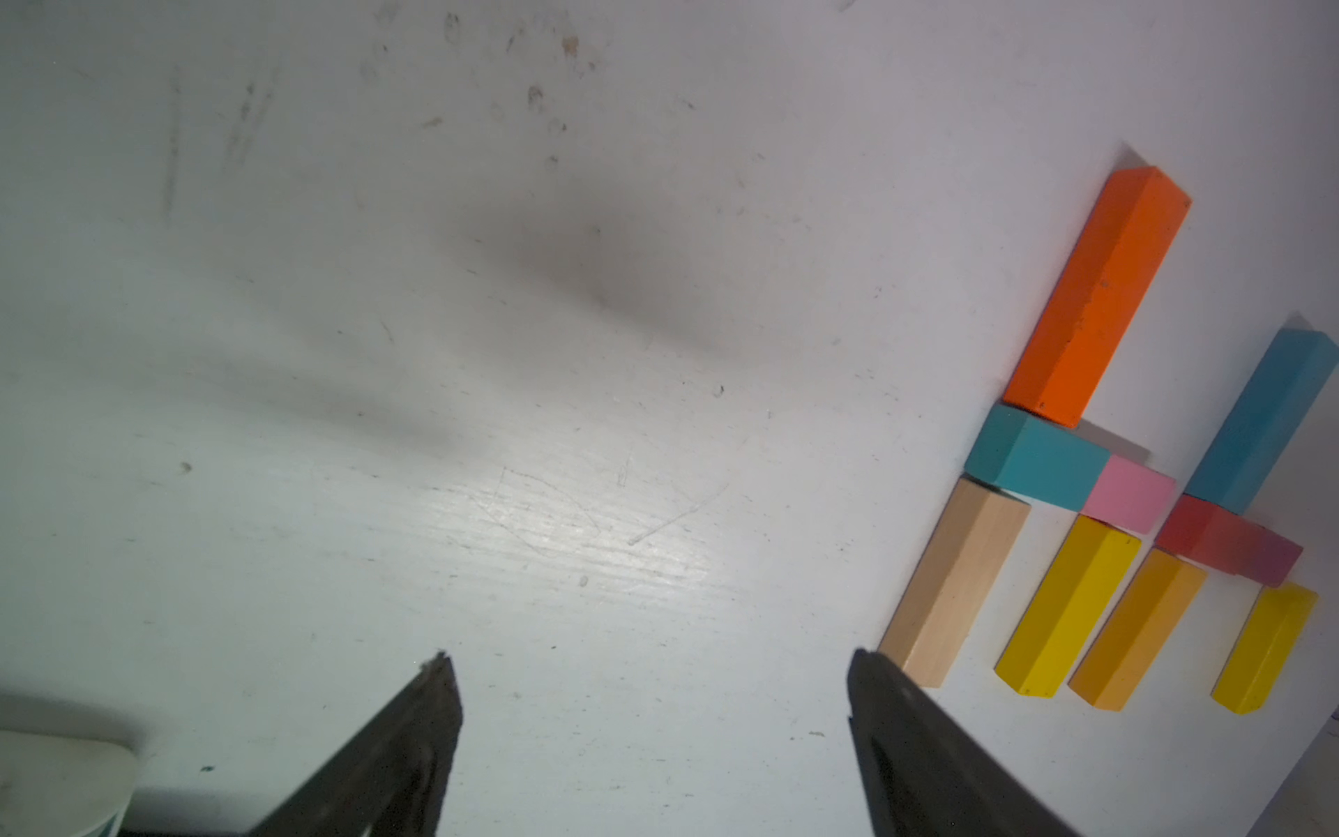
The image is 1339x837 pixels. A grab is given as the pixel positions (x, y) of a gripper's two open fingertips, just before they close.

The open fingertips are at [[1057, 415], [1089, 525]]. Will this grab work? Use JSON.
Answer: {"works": false, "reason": "too_narrow"}

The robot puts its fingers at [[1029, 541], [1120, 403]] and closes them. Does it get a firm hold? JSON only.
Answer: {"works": true}

